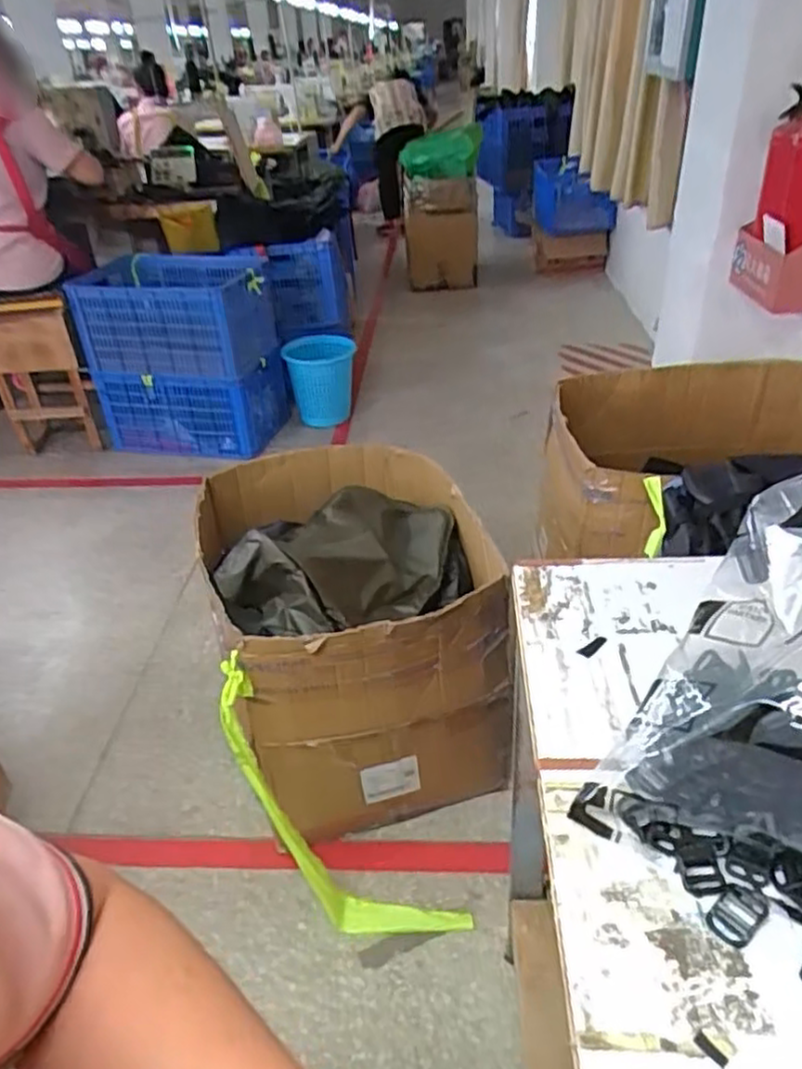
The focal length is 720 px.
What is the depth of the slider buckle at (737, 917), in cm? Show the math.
Endpoints: (754, 891), (719, 939)
True span ≈ 3.7 cm
Apparent span = √((754 - 719)² + (939 - 891)²) = 59 px
Distance from the camera = focal length · true span / apparent span = 720 · 3.7 / 59 = 45.2 cm
